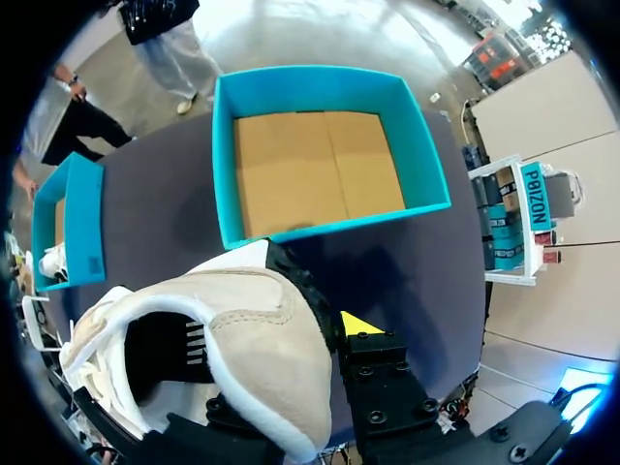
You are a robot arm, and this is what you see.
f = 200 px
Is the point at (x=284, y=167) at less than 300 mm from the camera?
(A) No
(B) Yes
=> (A)
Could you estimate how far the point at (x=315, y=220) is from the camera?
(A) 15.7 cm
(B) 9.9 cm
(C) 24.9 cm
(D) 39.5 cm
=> (D)
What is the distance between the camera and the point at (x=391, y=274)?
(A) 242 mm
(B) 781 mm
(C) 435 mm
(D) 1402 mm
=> (C)
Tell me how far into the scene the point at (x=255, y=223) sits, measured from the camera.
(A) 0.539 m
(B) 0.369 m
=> (B)
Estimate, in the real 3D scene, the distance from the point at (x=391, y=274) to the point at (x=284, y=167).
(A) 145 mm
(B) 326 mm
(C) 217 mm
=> (B)
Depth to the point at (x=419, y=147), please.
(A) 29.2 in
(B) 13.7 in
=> (B)
